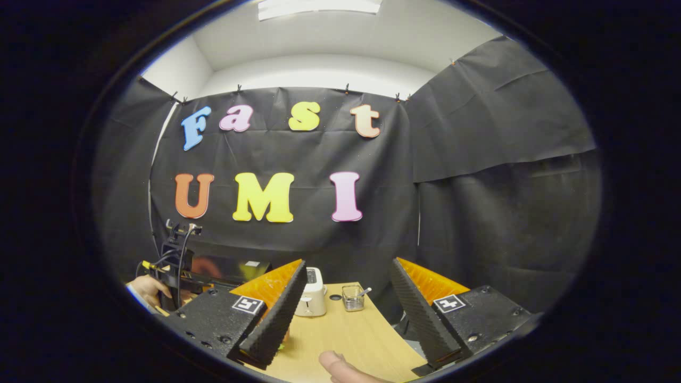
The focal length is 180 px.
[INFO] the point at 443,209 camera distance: 28.9 inches.
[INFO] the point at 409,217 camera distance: 37.8 inches.
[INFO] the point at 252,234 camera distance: 33.5 inches.
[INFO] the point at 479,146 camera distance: 19.6 inches.
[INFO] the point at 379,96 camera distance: 40.8 inches.
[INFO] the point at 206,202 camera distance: 30.3 inches.
